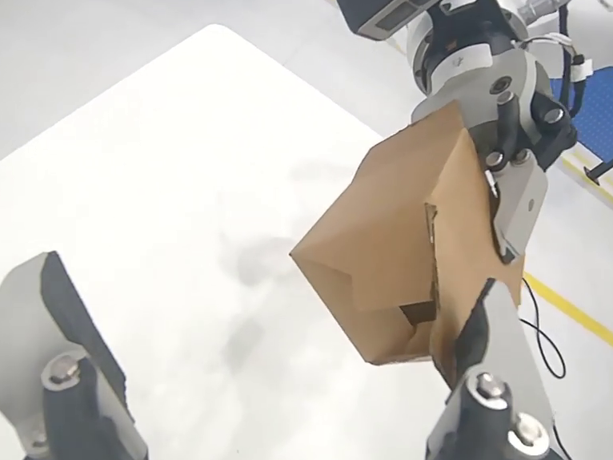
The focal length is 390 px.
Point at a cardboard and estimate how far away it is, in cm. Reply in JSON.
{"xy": [400, 256], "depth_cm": 14.9}
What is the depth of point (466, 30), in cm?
22.9
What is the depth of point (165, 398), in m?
0.306
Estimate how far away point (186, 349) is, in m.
0.335
